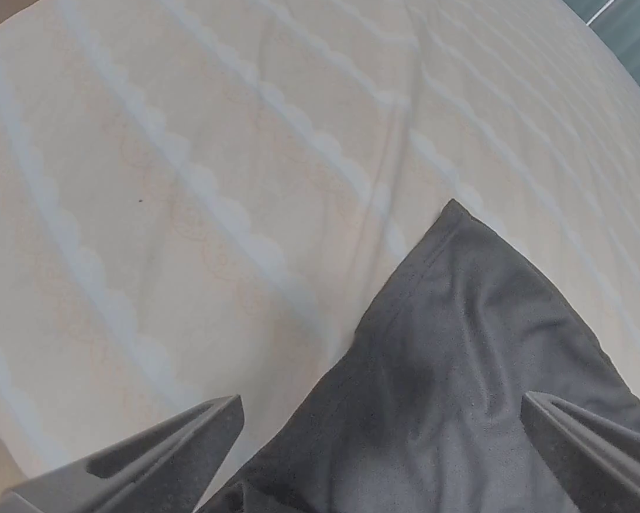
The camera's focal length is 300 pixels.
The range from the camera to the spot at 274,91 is 20 cm.
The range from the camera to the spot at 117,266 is 15 cm.
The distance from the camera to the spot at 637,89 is 53 cm.
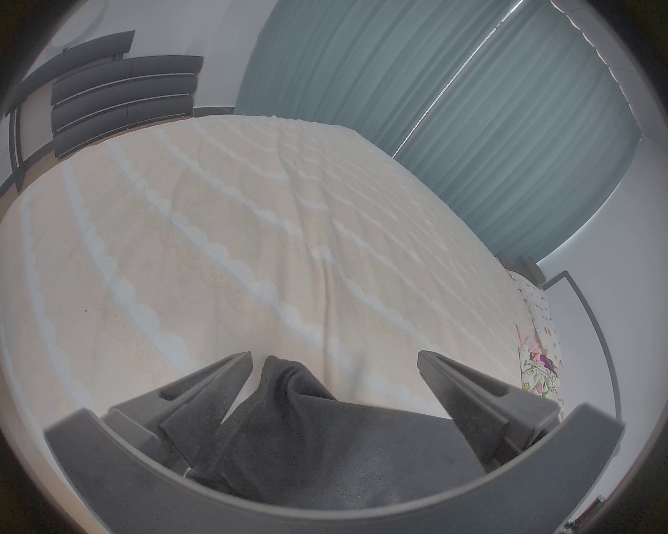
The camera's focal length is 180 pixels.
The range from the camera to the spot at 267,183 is 23 cm.
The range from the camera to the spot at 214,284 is 13 cm.
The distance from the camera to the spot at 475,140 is 89 cm.
